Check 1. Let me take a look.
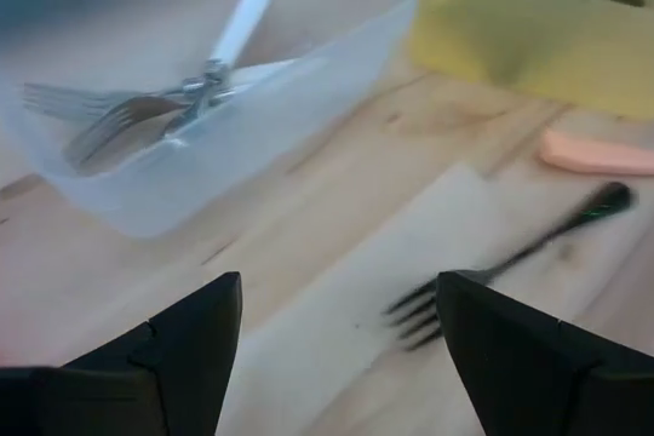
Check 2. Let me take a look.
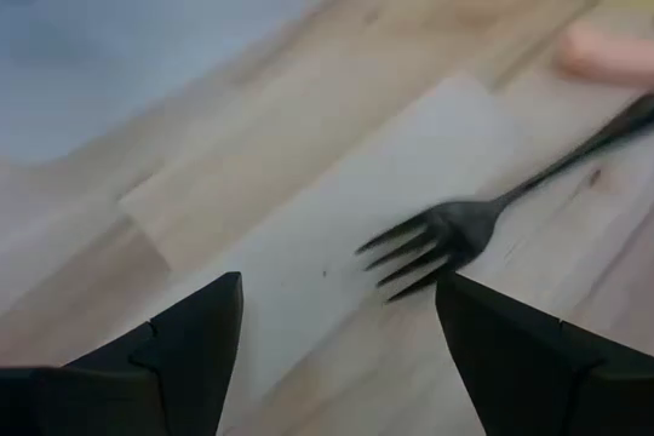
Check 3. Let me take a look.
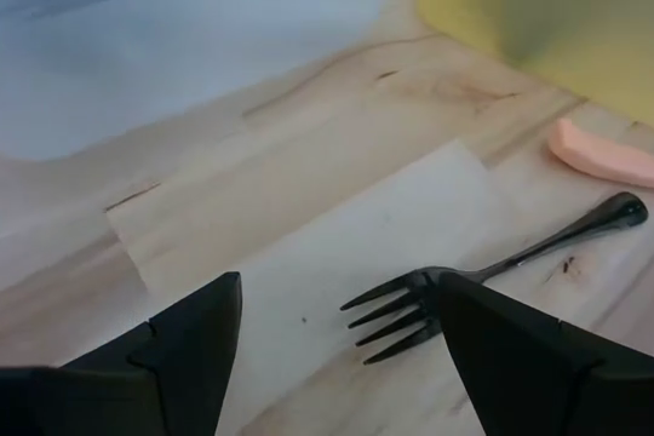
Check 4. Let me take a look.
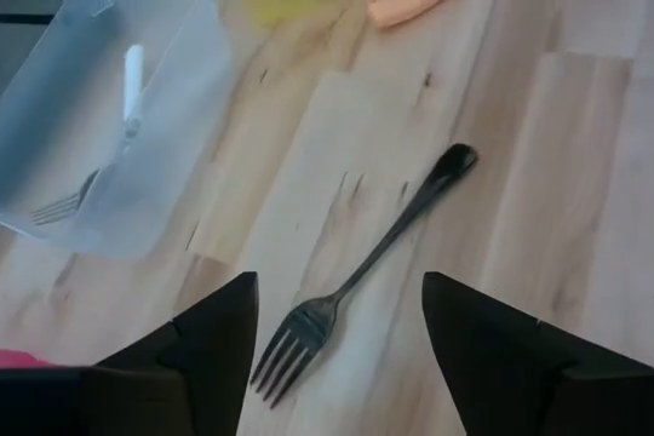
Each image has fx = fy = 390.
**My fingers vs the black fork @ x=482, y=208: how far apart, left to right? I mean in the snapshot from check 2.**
5.7 centimeters right.

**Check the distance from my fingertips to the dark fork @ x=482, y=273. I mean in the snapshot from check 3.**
7.4 centimeters.

